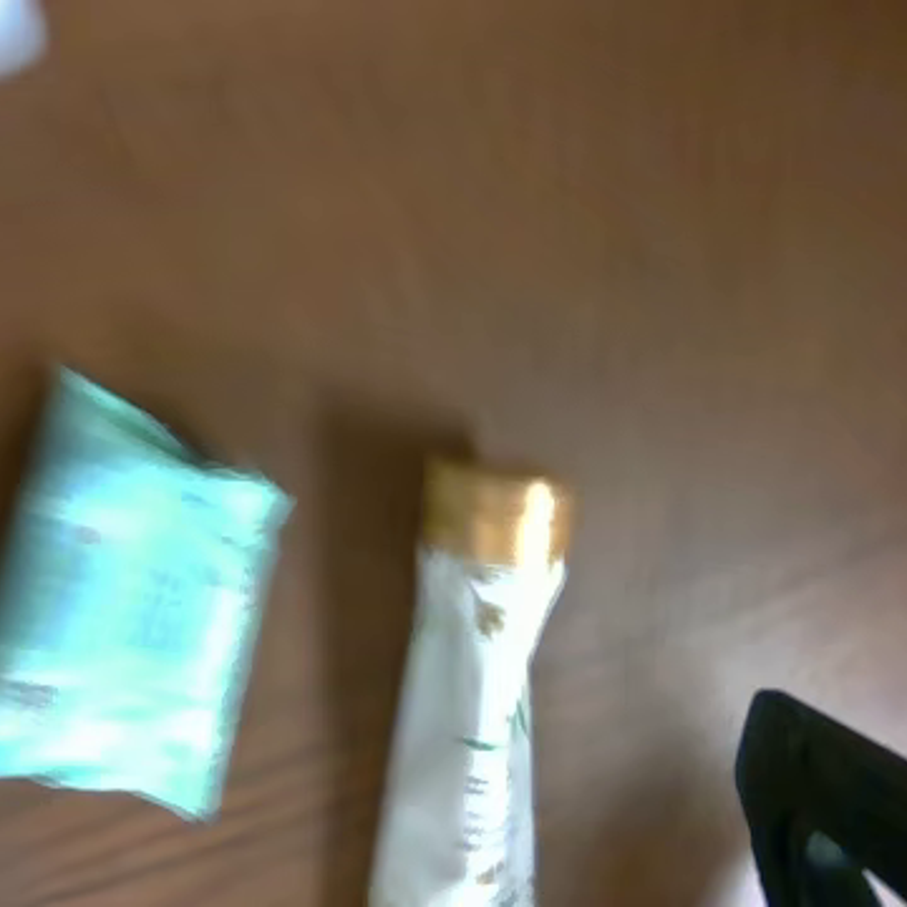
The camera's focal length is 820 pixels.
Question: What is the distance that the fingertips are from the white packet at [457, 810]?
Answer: Roughly 19.3 cm.

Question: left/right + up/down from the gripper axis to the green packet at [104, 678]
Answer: 7.2 cm left, 9.7 cm down.

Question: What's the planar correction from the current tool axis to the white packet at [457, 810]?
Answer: 3.7 cm right, 14.9 cm down.

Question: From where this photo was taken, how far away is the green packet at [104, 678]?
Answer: Roughly 24.7 cm.

